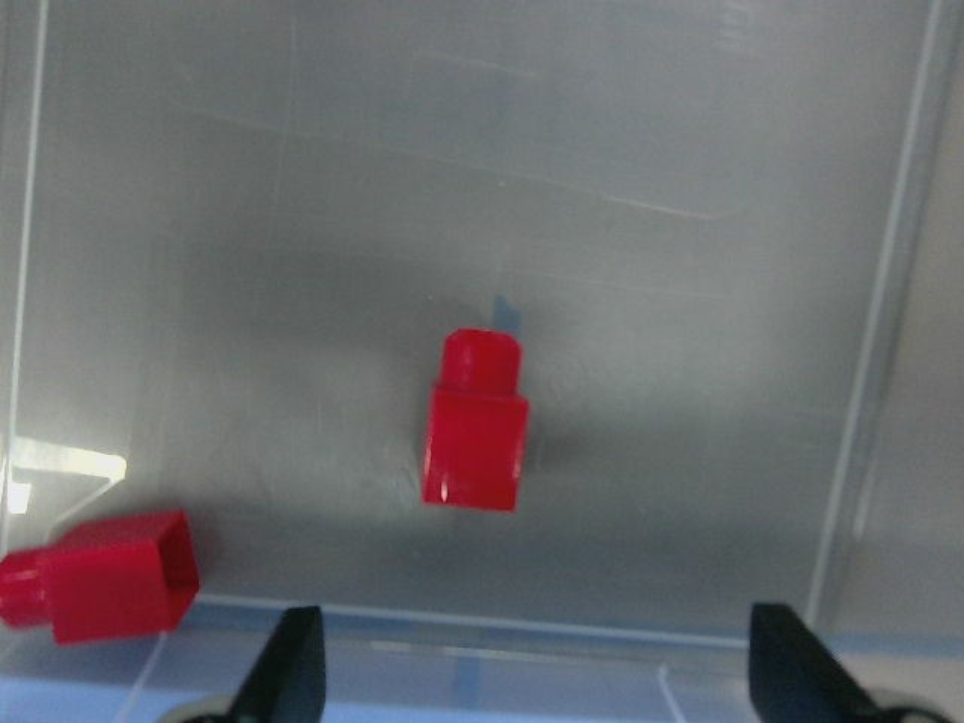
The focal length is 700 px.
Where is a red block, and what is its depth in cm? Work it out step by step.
Pixel: (476, 414)
Endpoints: (429, 413), (526, 425)
Apparent size = √((526 − 429)² + (425 − 413)²) = 98 px
True size ≈ 3.2 cm
Depth = focal length × true size ÷ apparent size = 700 × 3.2 ÷ 98 = 22.9 cm
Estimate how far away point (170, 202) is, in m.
0.26
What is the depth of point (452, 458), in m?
0.23
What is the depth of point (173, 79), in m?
0.26
